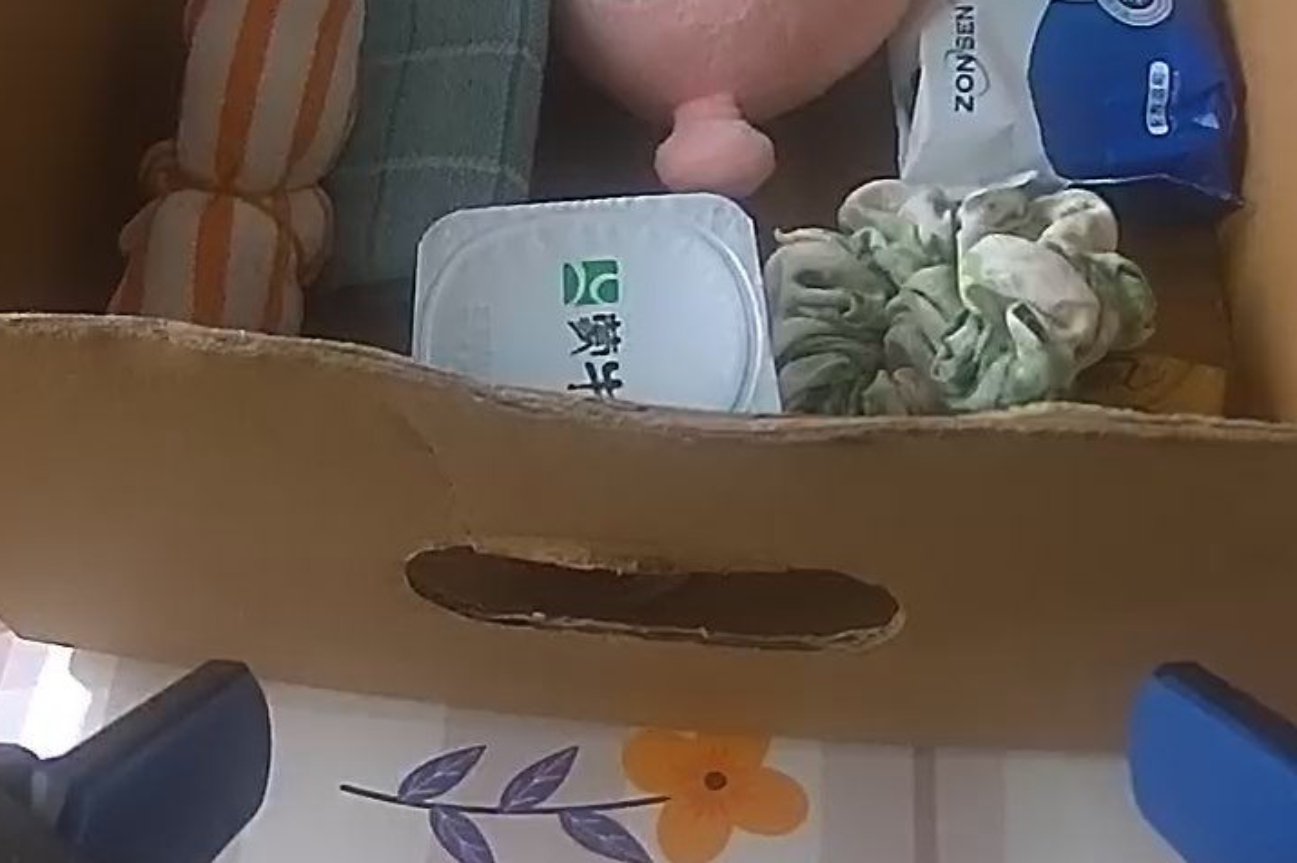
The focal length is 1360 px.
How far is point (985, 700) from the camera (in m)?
0.226
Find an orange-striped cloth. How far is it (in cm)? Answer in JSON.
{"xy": [254, 102], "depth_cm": 25.8}
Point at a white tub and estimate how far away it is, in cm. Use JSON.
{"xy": [590, 310], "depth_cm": 22.4}
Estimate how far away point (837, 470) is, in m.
0.172
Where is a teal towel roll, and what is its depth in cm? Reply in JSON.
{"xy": [445, 11], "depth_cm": 29.8}
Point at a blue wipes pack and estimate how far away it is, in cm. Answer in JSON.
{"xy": [1089, 29], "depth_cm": 31.7}
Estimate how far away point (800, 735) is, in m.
0.246
